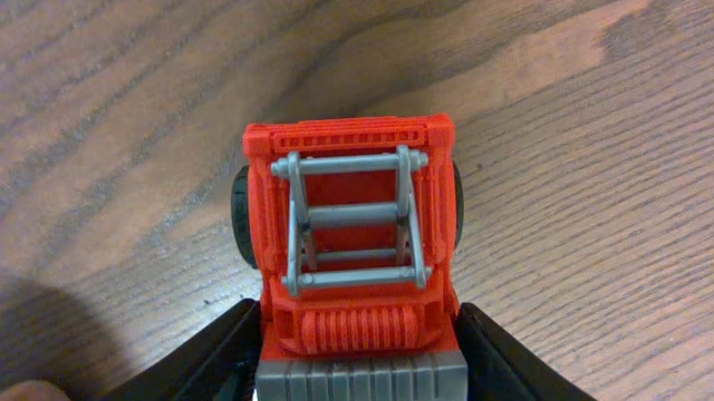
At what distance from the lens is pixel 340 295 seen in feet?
0.254

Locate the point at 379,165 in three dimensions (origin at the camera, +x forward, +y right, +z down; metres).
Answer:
(0.077, 0.006, -0.007)

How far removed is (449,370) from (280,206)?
0.161ft

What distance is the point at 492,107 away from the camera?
12.8 centimetres

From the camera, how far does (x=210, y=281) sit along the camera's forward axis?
0.131 m

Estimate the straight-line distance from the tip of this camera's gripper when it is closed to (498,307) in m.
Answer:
0.070

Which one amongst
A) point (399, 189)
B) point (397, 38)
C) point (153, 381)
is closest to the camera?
point (153, 381)

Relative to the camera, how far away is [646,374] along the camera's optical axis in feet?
0.473

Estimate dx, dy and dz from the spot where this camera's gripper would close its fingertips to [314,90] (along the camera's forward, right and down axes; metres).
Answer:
(0.030, -0.013, -0.072)

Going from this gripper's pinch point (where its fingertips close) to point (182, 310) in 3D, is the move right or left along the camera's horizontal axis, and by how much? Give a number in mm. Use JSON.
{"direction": "left", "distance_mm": 63}

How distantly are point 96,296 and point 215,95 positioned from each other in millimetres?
85

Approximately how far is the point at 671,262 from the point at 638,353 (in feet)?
0.127

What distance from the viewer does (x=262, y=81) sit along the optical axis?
123 millimetres

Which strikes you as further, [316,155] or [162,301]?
[162,301]

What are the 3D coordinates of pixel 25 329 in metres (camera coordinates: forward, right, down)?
(0.131, -0.120, 0.048)

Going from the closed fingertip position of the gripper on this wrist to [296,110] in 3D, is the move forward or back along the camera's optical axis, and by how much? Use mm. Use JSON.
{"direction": "forward", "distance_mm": 30}

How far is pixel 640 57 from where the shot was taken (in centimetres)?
12.8

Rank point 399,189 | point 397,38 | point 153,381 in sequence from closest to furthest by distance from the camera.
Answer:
point 153,381 < point 399,189 < point 397,38

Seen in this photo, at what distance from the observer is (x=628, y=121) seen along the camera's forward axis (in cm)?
13.0

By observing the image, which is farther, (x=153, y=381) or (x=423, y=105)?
(x=423, y=105)

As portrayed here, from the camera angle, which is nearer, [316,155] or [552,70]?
[316,155]

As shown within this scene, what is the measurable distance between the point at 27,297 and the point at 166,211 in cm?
6.1

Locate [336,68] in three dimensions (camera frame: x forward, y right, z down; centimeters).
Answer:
(12.4, -0.6, -4.5)

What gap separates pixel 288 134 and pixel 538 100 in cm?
9.7

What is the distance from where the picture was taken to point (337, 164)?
0.250 feet

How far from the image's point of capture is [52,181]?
0.408 feet

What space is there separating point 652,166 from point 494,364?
116 millimetres
